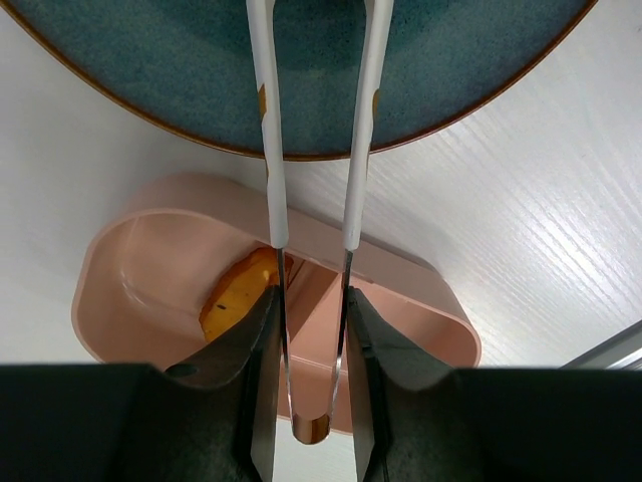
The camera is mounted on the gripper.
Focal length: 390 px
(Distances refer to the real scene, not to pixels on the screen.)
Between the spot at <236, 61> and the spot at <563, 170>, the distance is 6 in.
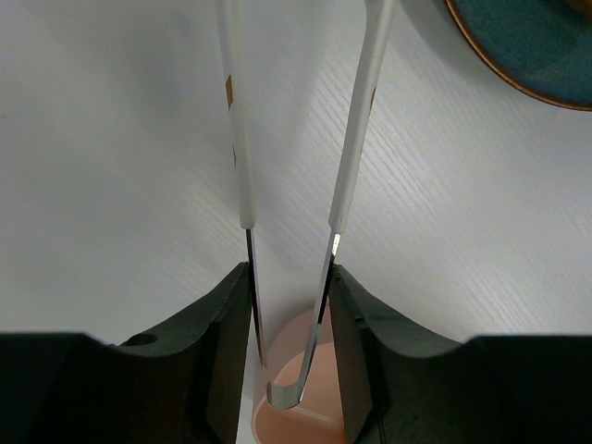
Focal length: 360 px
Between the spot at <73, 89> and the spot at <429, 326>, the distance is 10 in.
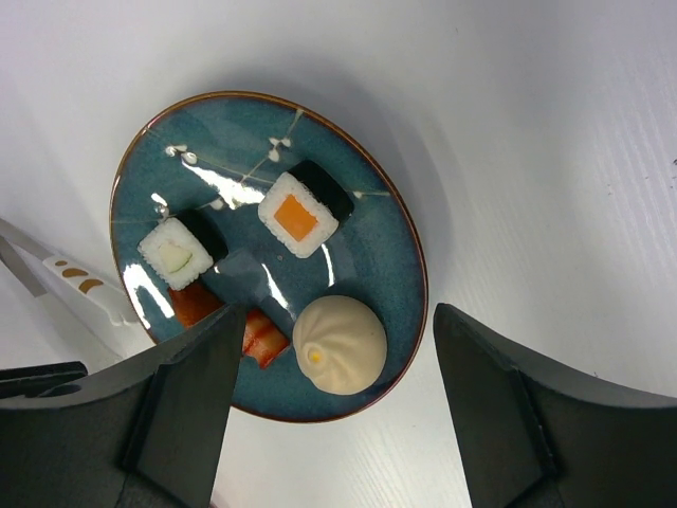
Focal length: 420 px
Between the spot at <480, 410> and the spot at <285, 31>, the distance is 8 in.
